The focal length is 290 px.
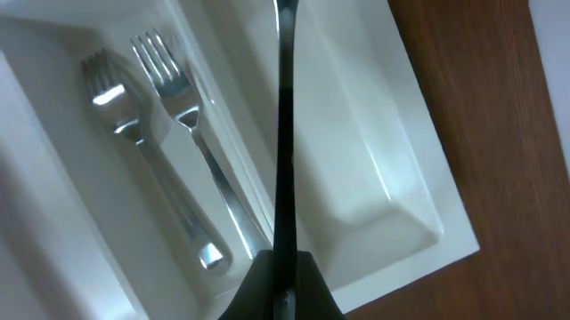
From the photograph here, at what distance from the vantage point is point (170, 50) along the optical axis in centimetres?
21.1

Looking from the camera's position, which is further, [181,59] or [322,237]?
[322,237]

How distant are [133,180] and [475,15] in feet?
0.991

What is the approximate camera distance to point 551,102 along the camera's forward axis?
0.819 feet

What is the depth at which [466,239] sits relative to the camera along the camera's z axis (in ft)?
0.635

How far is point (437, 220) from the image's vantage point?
0.631 ft

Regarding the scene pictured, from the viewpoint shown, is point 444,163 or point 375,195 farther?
point 375,195

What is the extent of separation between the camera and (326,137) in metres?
0.229

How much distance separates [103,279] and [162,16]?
0.675 feet

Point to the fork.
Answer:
(285, 133)

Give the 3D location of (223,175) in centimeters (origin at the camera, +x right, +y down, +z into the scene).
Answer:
(-4.5, 1.3, 22.4)

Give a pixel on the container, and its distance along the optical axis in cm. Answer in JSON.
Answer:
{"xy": [374, 178], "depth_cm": 23.6}

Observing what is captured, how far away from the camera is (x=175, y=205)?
22.4 cm

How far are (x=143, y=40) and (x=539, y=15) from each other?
1.048ft

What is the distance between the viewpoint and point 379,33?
0.179m

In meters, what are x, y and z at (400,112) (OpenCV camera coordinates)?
(0.075, -0.030, 0.183)

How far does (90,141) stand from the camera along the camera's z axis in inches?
7.98

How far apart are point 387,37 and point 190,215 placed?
18.9cm

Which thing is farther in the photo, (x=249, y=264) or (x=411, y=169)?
(x=249, y=264)
